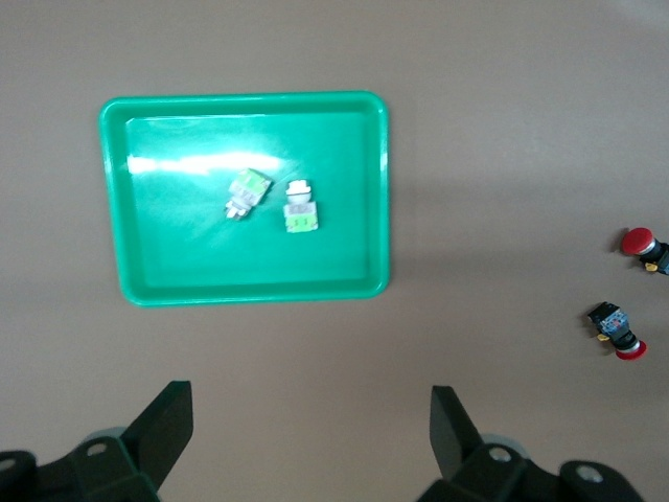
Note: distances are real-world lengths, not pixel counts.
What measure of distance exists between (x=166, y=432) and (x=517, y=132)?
52.9 centimetres

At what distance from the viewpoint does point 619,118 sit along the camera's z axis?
0.52 meters

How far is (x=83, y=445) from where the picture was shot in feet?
0.34

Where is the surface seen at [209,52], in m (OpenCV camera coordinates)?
(-0.153, -0.242, 0.480)

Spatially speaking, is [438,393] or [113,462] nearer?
[113,462]

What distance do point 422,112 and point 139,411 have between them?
0.56 metres

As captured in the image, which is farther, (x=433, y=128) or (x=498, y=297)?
(x=498, y=297)

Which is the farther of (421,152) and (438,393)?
(421,152)

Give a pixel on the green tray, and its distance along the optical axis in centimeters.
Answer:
(246, 105), 47.5 centimeters

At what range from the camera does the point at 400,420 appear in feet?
1.93

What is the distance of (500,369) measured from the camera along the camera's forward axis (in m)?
0.58

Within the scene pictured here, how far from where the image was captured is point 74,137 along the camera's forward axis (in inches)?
19.25

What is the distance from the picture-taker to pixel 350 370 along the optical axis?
56.7cm

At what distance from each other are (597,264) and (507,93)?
26.6cm

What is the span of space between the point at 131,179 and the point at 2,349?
0.955 feet

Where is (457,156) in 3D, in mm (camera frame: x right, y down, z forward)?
(154, -127, 520)

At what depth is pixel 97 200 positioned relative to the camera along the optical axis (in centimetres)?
50.4

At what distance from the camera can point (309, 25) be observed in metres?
0.48
